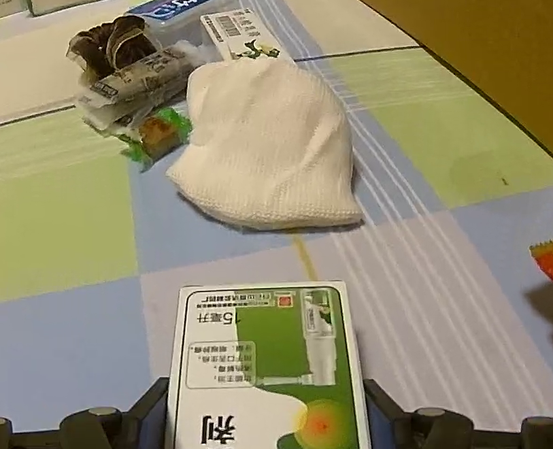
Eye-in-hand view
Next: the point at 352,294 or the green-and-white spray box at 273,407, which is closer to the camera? The green-and-white spray box at 273,407, I think.
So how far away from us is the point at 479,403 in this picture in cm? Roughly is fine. Roughly 16 centimetres.
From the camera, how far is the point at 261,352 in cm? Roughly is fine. The point at 261,352 sits about 14 centimetres away.
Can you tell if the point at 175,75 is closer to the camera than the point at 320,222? no
